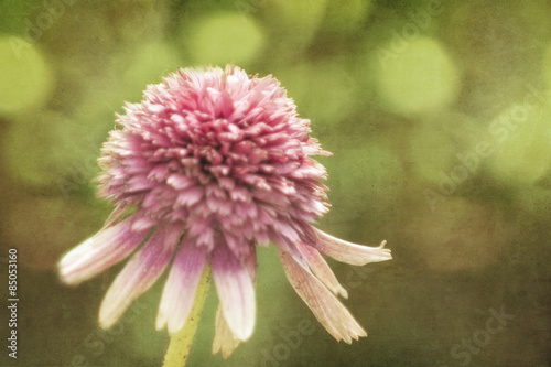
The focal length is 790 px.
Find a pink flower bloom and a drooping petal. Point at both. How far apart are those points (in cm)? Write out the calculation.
Pink flower bloom: pixel (214, 205), depth ≈ 14.4 cm
Drooping petal: pixel (222, 324), depth ≈ 16.3 cm
Offset in the image plane ≈ 2.5 cm
Depth offset = 16.3 − 14.4 = 1.9 cm
Straight-line distance = √(offset in the image plane² + depth offset²) = √(2.5² + 1.9²) = 3.1 cm
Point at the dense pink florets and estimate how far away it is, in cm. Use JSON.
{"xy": [216, 157], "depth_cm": 14.5}
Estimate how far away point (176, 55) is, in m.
0.219
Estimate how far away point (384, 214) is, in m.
0.233
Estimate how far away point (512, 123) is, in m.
0.232
